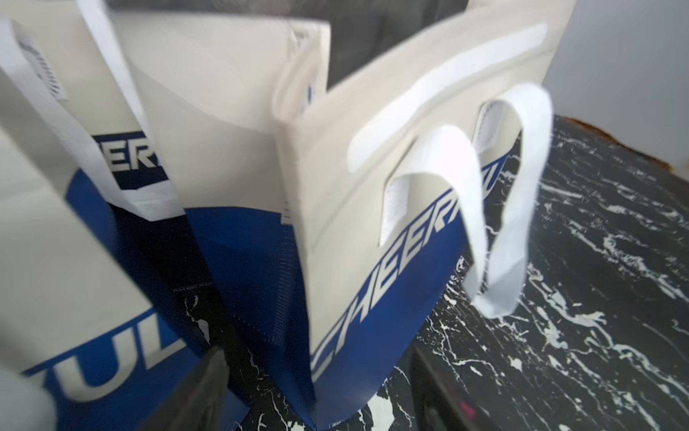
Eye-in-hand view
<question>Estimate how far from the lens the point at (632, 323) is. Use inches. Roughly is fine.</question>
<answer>13in.</answer>
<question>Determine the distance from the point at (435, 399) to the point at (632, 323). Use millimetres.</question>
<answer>383mm.</answer>
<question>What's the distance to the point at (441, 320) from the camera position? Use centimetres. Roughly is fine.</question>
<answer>30cm.</answer>
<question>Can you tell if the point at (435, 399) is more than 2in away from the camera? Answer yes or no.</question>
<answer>Yes.</answer>
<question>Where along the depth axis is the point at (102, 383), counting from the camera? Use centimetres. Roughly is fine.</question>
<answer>10cm.</answer>
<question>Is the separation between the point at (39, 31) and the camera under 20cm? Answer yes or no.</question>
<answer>Yes.</answer>
